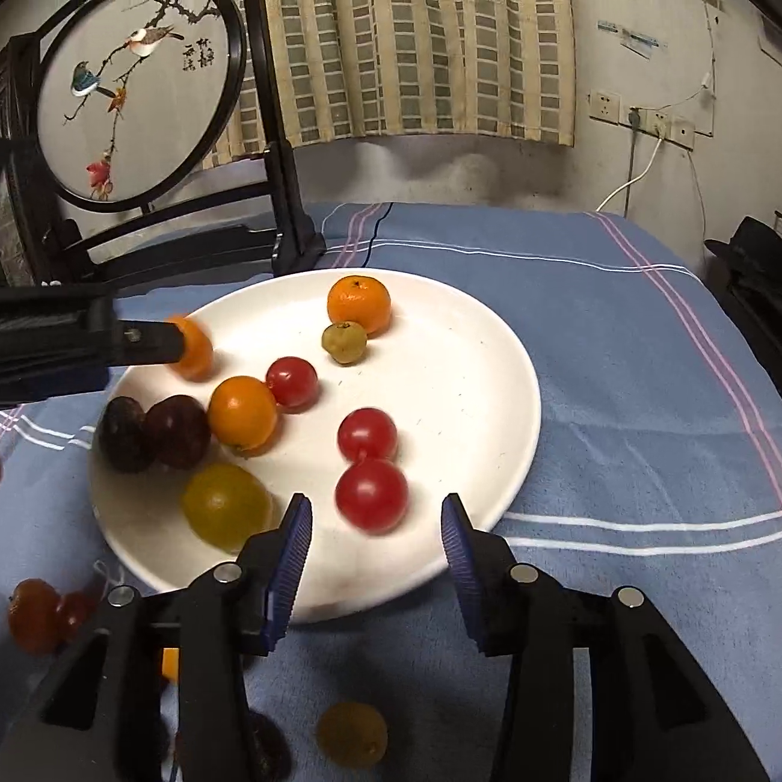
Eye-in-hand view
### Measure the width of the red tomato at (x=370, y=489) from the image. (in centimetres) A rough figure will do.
approximately 3 centimetres

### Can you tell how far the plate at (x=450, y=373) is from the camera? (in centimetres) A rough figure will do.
approximately 22 centimetres

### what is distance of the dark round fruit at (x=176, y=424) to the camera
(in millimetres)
approximately 168 millimetres

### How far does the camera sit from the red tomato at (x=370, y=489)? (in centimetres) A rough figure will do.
approximately 15 centimetres

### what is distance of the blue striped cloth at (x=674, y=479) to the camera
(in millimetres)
approximately 155 millimetres

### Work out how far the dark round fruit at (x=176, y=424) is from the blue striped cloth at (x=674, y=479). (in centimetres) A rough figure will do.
approximately 27 centimetres

